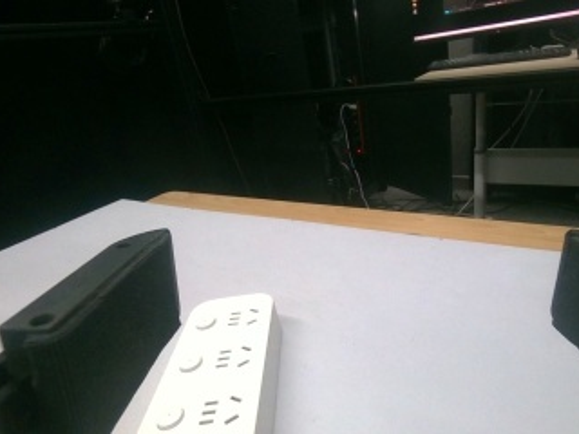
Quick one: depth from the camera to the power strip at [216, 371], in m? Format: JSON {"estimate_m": 0.262}
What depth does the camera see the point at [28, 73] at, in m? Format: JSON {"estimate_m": 0.961}
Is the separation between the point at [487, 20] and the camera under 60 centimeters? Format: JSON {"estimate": false}
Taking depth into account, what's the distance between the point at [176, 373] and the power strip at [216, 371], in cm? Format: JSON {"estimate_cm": 2.8}
